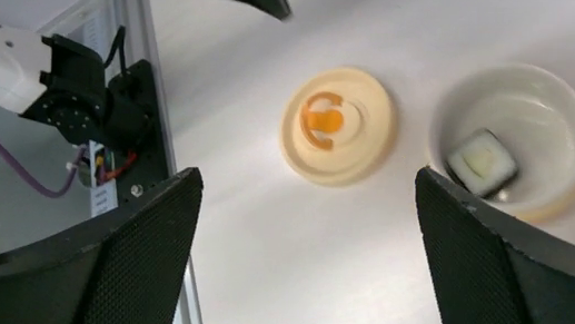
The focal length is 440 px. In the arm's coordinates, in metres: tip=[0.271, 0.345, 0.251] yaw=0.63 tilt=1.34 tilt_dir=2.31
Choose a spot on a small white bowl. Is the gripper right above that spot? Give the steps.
Small white bowl: pixel (531, 108)
Where the gripper would land: (429, 259)
Error right in the picture ≈ 0.096 m
Error up in the picture ≈ 0.111 m
Picture right, in the arm's axes = (cos(yaw), sin(yaw)) = (cos(0.63), sin(0.63)) = (0.808, 0.589)
Picture up, in the arm's axes = (-sin(yaw), cos(yaw)) = (-0.589, 0.808)
Move = error right * picture right + error up * picture up = 0.096 * (0.808, 0.589) + 0.111 * (-0.589, 0.808) = (0.012, 0.146) m
Target = tip + move = (0.271, 0.345) + (0.012, 0.146) = (0.283, 0.491) m
Distance to move = sqrt(0.012^2 + 0.146^2) = 0.146 m
Lined up (within 0.02 m)? 0.146 >= 0.02, so no
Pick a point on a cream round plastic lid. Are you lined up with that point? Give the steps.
Cream round plastic lid: pixel (337, 130)
Where the gripper would land: (429, 259)
Error right in the picture ≈ -0.070 m
Error up in the picture ≈ 0.116 m
Picture right, in the arm's axes = (cos(yaw), sin(yaw)) = (cos(0.63), sin(0.63)) = (0.808, 0.589)
Picture up, in the arm's axes = (-sin(yaw), cos(yaw)) = (-0.589, 0.808)
Move = error right * picture right + error up * picture up = -0.070 * (0.808, 0.589) + 0.116 * (-0.589, 0.808) = (-0.125, 0.052) m
Target = tip + move = (0.271, 0.345) + (-0.125, 0.052) = (0.146, 0.397) m
Distance to move = sqrt((-0.125)^2 + 0.052^2) = 0.135 m
Lined up (within 0.02 m)? 0.135 >= 0.02, so no
